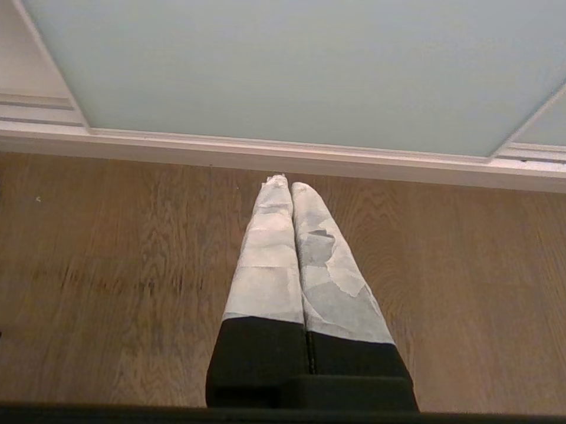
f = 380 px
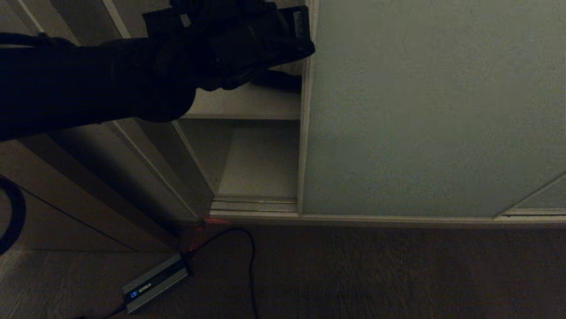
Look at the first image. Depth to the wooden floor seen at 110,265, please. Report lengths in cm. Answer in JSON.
{"answer_cm": 71.2}
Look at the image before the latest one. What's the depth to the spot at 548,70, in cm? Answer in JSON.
{"answer_cm": 61.4}
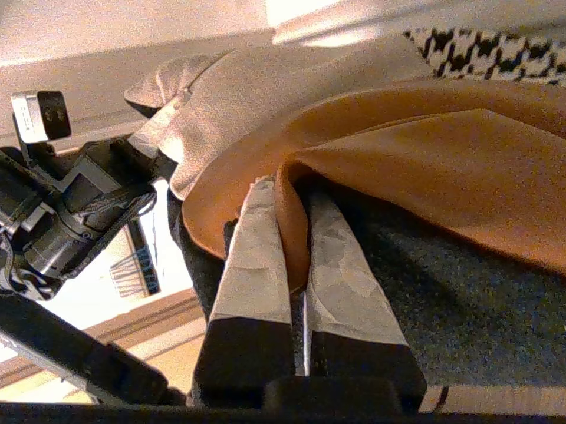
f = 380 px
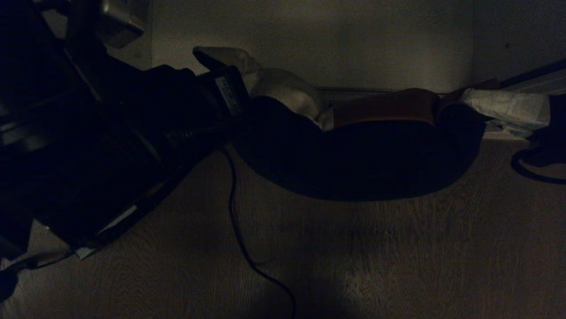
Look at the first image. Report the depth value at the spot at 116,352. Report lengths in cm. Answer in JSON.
{"answer_cm": 64.9}
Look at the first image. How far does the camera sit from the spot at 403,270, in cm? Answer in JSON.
{"answer_cm": 79.2}
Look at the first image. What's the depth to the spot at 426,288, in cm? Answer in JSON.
{"answer_cm": 78.1}
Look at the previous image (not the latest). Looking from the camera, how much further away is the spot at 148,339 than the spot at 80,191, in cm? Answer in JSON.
{"answer_cm": 118.9}
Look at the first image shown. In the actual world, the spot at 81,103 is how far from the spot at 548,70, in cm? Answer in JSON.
{"answer_cm": 78.4}
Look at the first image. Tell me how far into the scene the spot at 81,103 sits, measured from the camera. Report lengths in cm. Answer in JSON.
{"answer_cm": 68.0}
